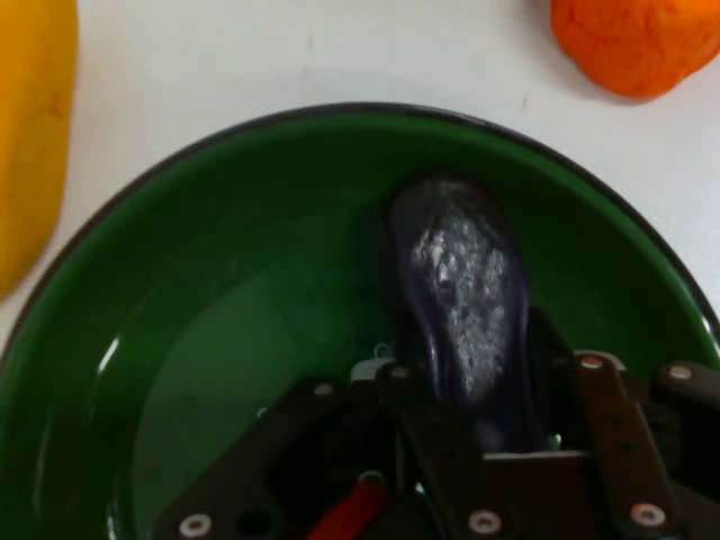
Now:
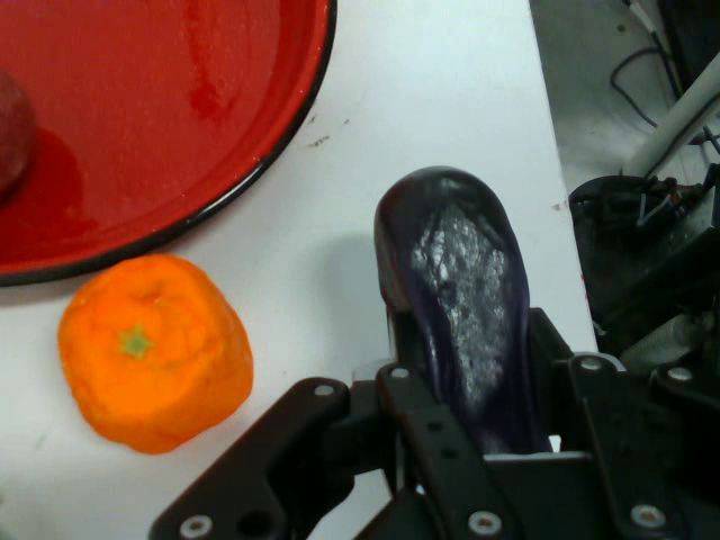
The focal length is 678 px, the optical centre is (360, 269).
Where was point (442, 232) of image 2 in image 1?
moved
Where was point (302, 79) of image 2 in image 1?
out of view
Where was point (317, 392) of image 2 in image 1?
on the gripper
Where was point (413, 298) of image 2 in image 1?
moved
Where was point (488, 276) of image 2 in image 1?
moved
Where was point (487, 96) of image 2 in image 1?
out of view
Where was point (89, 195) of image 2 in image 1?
out of view
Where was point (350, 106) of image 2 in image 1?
out of view
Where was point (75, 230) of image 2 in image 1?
out of view
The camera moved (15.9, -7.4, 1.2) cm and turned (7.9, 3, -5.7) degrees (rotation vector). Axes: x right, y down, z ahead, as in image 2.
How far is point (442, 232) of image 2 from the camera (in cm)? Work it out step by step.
Match in image 1: it moved, so can't triangulate
Depth by eye ~ 18.3 cm
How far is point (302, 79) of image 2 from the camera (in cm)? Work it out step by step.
Match in image 1: out of view, so can't triangulate
Depth by eye ~ 26.3 cm
